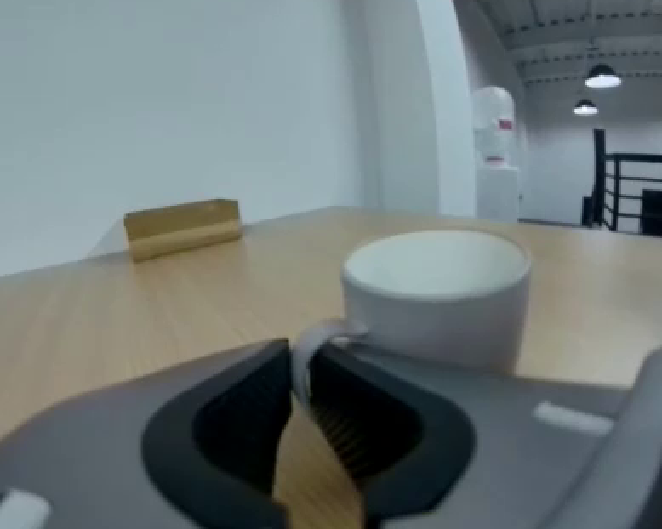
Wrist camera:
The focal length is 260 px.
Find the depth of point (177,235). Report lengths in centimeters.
roughly 39.3 centimeters
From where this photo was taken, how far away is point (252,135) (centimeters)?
roughly 57.4 centimeters
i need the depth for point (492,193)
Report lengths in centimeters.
roughly 127.4 centimeters
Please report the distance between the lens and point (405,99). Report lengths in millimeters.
roughly 807 millimeters
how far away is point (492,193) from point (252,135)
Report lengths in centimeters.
roughly 128.7 centimeters
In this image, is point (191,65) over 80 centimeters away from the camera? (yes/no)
no
